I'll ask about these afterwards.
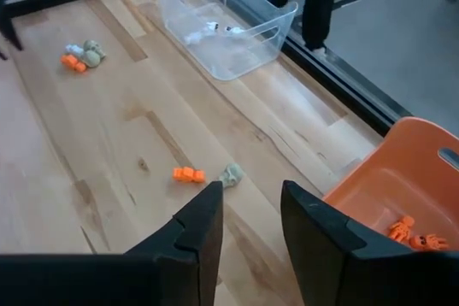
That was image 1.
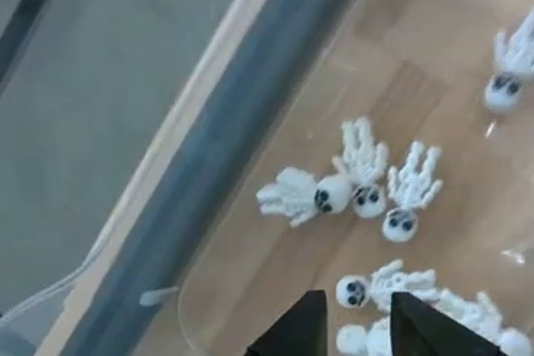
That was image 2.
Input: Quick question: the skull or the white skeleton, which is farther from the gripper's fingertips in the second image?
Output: The white skeleton
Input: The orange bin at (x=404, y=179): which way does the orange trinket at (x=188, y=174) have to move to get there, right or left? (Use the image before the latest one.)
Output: Right
